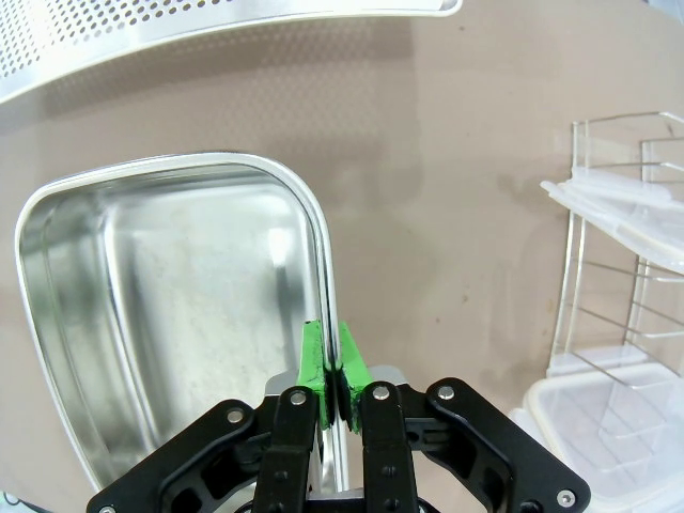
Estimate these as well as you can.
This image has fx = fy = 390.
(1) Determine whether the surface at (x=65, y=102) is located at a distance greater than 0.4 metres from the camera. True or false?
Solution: false
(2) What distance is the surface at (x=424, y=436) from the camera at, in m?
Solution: 0.102
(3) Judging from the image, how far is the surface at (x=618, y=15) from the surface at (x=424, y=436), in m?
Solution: 0.426
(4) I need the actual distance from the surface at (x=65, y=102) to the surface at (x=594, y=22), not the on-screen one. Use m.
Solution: 0.482
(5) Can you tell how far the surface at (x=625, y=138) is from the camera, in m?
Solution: 0.282
